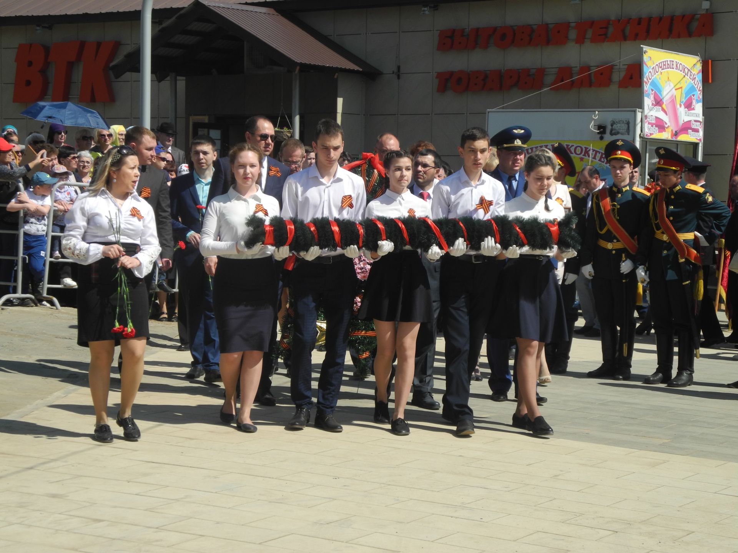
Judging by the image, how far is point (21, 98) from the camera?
23.4m

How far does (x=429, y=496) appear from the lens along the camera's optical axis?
5324 millimetres

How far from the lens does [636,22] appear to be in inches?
689

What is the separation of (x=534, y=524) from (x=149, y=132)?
17.2ft

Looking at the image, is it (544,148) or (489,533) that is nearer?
(489,533)

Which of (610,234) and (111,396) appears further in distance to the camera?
(610,234)

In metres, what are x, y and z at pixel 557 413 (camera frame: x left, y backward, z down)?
(-1.41, -7.84, 1.03)

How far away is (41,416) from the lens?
6996 millimetres

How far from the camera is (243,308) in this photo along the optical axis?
681 cm

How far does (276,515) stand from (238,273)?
2.26 meters

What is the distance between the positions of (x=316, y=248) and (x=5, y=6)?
20.1 meters

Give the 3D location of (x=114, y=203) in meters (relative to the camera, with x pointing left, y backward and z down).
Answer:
(1.58, -6.48, -0.45)

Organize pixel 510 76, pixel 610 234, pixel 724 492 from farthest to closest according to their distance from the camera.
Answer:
pixel 510 76
pixel 610 234
pixel 724 492

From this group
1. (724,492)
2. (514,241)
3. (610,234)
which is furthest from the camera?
(610,234)

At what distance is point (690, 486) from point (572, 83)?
13400mm

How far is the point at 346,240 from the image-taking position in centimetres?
658

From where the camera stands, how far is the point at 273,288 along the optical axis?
6.92 m

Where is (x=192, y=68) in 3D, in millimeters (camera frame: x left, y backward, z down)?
(3526, -20906, -4147)

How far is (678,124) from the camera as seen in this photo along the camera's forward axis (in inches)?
605

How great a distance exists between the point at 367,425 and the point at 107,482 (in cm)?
218

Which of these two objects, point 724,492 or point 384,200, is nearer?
point 724,492

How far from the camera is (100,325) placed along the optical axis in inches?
249

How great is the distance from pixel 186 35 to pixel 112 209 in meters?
13.8
